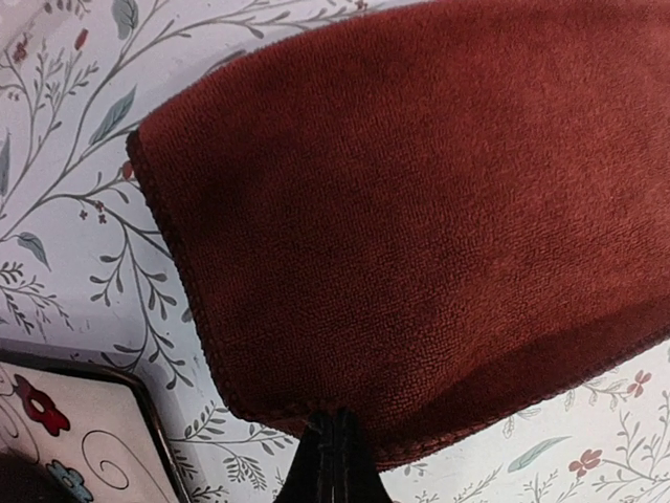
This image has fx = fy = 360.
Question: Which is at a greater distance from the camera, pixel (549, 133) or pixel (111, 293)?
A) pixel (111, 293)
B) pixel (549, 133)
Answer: A) pixel (111, 293)

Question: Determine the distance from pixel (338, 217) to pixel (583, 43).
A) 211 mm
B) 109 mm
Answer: B) 109 mm

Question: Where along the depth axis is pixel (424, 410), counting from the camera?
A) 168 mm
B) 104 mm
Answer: B) 104 mm

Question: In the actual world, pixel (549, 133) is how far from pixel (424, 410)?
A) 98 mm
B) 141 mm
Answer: A) 98 mm

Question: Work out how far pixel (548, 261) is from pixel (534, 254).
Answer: 6 mm

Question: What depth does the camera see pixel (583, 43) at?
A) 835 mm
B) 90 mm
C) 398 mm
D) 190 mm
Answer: B) 90 mm

